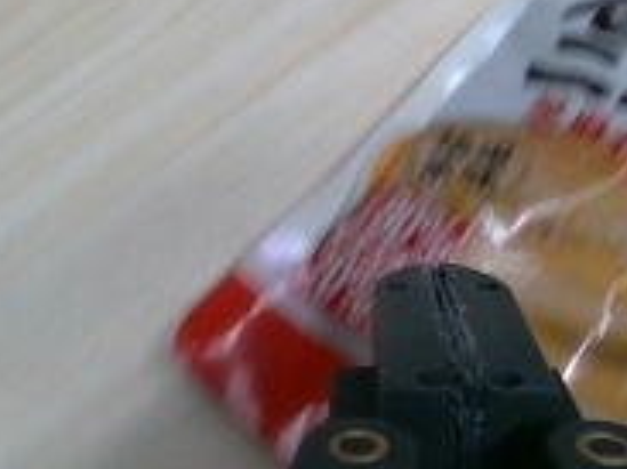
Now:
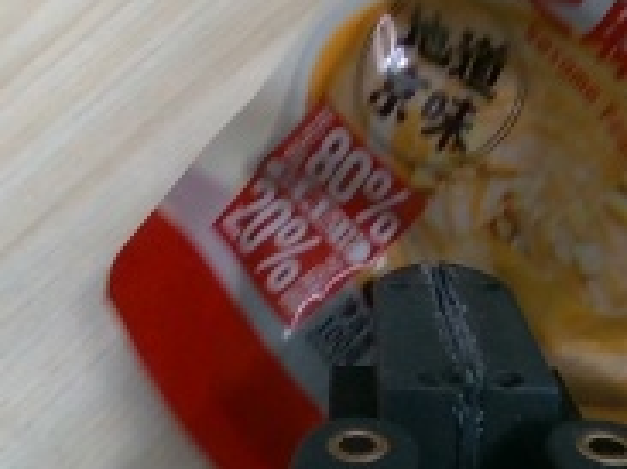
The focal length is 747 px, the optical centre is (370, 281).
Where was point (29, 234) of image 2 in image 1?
[265, 90]
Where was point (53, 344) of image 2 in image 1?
[284, 181]
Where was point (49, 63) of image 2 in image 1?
out of view
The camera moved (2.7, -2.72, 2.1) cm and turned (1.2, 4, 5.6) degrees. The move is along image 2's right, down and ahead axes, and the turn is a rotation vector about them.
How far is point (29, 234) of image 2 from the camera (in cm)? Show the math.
Same point in image 1: (265, 90)
Lens distortion: small
Corrected for the turn = (265, 90) rotated by (-1.2, -4, -5.6) degrees = (194, 118)
Disparity in x = 194 - 29 = 165 px
Pixels from centre = 194 - 370 = -176 px
Depth = (focal length * move right - pixels from centre * move ahead) / disparity = (747 * 2.7 - (-176) * 2.1) / 165 = (2016.9 - (-369.6)) / 165 = 2386.5 / 165 = 14.5 cm
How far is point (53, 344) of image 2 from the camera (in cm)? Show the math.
Same point in image 1: (284, 181)
Lens distortion: small
Corrected for the turn = (284, 181) rotated by (-1.2, -4, -5.6) degrees = (222, 207)
Disparity in x = 222 - 53 = 169 px
Pixels from centre = 222 - 370 = -148 px
Depth = (focal length * move right - pixels from centre * move ahead) / disparity = (747 * 2.7 - (-148) * 2.1) / 169 = (2016.9 - (-310.8)) / 169 = 2327.7 / 169 = 13.8 cm
